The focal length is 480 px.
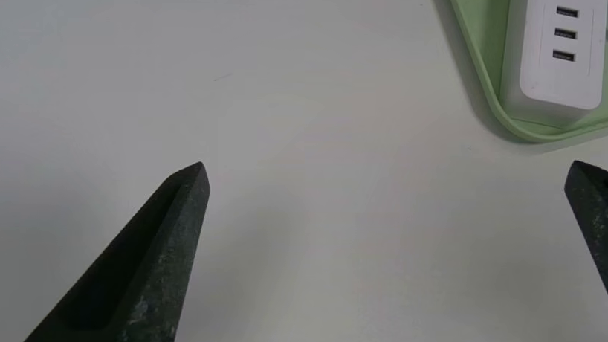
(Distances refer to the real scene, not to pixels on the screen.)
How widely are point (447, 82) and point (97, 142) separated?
0.693 ft

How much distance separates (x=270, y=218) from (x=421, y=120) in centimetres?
10.8

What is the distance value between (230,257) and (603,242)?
0.20 m

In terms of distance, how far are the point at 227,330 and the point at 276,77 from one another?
150 mm

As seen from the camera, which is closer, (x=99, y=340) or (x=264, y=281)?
(x=99, y=340)

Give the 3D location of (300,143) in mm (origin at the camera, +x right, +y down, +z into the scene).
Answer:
(-1, -16, 286)

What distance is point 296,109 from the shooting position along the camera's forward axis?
0.956ft

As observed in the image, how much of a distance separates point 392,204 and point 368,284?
1.90 inches

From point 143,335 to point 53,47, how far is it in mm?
272

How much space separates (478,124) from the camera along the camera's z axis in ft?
0.94

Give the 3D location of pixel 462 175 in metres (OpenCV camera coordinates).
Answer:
(0.095, 0.003, 0.279)

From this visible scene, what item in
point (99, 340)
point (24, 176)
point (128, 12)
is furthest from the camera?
point (128, 12)

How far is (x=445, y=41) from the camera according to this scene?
30.0 centimetres

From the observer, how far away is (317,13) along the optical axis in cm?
30.7

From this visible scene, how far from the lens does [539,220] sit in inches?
10.66

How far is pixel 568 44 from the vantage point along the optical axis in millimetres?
262

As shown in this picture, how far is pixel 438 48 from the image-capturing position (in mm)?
299

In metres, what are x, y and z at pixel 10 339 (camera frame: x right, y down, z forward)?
(-0.155, 0.090, 0.264)

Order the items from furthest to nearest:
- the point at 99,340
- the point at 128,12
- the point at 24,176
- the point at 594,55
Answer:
the point at 128,12 > the point at 24,176 > the point at 594,55 > the point at 99,340

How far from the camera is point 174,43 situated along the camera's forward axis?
304mm

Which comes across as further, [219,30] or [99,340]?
[219,30]

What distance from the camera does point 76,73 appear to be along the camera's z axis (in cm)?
30.0
